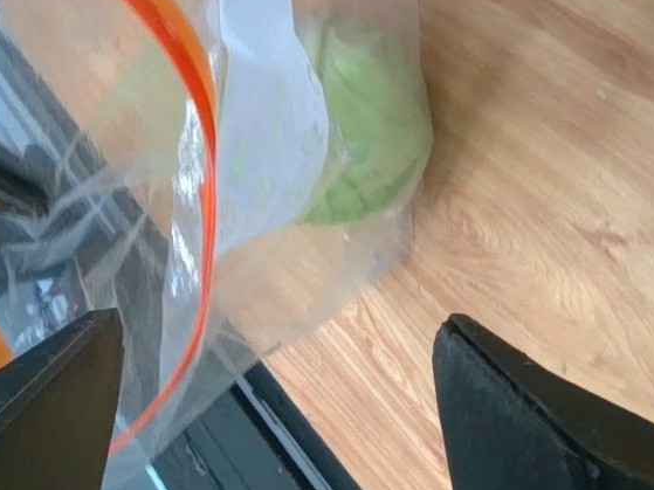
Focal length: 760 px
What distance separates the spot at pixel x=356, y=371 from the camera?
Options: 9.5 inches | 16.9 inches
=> 16.9 inches
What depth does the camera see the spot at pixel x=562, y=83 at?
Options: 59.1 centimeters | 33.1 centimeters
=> 33.1 centimeters
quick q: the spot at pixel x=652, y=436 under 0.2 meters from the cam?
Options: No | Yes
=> Yes
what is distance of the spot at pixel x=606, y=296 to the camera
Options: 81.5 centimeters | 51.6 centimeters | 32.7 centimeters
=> 32.7 centimeters
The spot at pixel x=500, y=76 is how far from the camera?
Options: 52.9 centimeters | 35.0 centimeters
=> 35.0 centimeters
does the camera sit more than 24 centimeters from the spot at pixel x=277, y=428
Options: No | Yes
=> Yes
